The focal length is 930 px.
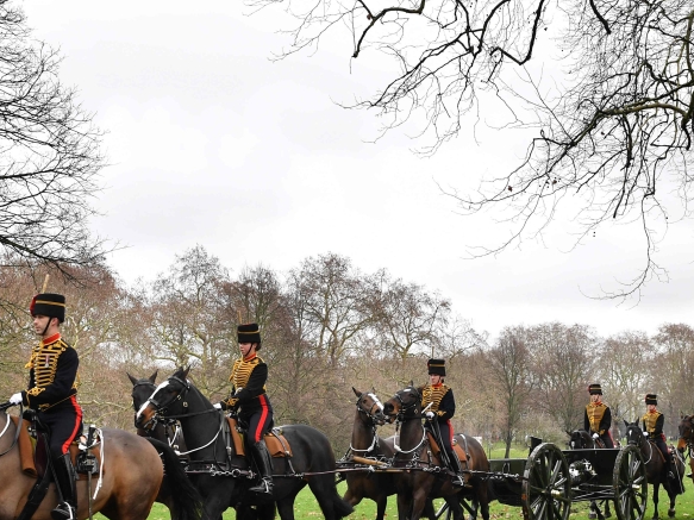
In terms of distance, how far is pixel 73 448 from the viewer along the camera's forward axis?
7.93 meters

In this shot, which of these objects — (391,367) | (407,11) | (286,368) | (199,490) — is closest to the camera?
(407,11)

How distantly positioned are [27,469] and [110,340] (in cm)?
2839

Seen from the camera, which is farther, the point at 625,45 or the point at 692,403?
the point at 692,403

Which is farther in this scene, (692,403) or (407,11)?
(692,403)

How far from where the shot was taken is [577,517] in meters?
18.5

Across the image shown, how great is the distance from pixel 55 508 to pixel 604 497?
9840 mm

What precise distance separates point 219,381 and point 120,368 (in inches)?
202

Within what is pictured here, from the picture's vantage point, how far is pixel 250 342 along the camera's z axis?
11213 mm

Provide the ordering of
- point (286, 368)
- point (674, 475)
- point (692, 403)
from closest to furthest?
point (674, 475)
point (286, 368)
point (692, 403)

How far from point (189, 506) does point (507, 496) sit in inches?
216

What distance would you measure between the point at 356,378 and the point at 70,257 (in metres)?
28.2

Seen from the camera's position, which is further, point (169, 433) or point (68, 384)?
point (169, 433)

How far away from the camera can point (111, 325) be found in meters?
34.9

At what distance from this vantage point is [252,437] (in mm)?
10563

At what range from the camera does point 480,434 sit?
2635 inches

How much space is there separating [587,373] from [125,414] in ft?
130

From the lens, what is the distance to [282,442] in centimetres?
1115

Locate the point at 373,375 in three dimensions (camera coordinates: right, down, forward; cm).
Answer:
(119, 527, 4206)

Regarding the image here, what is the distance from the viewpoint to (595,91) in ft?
20.9

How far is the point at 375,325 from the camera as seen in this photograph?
1678 inches

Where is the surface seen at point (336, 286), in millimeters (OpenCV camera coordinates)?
(-494, 1208, 42246)

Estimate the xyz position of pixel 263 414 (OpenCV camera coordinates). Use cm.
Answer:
(-98, 182, 1081)
